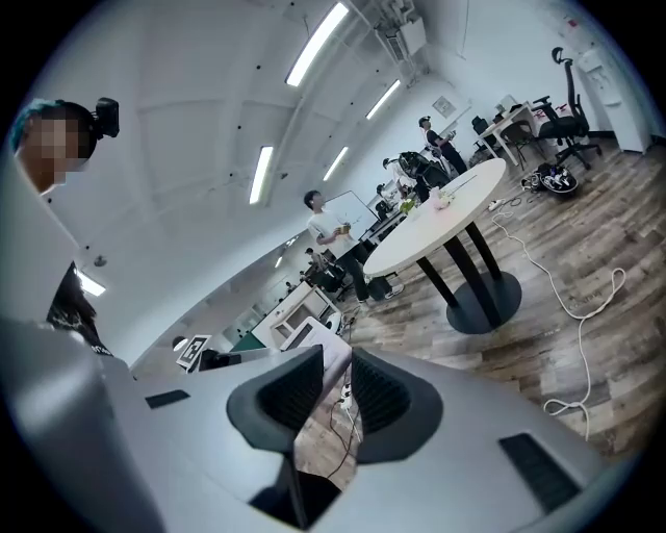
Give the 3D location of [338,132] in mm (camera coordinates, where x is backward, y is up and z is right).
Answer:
(-3909, 4131, 94)

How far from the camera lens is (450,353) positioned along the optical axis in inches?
32.75

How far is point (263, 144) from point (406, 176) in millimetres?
3043

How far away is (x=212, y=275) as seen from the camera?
326.7cm

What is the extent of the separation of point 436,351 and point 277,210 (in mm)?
5378

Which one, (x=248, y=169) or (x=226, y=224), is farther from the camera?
(x=226, y=224)

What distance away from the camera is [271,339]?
3.131m

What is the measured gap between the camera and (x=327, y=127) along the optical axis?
348.2cm

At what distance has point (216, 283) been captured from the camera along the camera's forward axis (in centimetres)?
324.8

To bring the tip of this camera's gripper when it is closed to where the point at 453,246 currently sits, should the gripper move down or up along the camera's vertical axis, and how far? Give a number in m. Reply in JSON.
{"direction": "up", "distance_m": 0.161}

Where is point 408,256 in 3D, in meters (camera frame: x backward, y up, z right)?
(-0.554, 0.045, 0.271)

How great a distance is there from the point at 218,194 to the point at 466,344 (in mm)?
4770

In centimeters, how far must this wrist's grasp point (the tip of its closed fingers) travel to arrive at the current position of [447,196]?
87.0

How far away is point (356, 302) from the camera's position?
305.4 cm

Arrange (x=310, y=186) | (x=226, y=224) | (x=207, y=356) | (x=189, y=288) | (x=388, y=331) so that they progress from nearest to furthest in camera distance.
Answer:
(x=207, y=356)
(x=388, y=331)
(x=189, y=288)
(x=226, y=224)
(x=310, y=186)

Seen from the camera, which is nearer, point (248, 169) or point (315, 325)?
point (315, 325)

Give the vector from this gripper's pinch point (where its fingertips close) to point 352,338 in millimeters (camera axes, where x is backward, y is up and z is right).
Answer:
(-1925, -905, 233)

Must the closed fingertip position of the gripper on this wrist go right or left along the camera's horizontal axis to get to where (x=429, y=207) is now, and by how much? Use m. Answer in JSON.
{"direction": "right", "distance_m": 0.625}

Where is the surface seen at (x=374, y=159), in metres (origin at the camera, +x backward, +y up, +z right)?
(-4.920, 3.916, 1.383)

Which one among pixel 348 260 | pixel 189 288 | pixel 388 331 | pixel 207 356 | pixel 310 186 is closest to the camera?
pixel 207 356

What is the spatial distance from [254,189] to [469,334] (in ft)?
12.075

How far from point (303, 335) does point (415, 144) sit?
605.3 cm

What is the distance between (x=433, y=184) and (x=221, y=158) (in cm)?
383.5

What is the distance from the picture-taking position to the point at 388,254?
81.9cm

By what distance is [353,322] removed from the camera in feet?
8.045

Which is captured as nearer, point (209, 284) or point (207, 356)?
point (207, 356)

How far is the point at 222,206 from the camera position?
338.2 centimetres
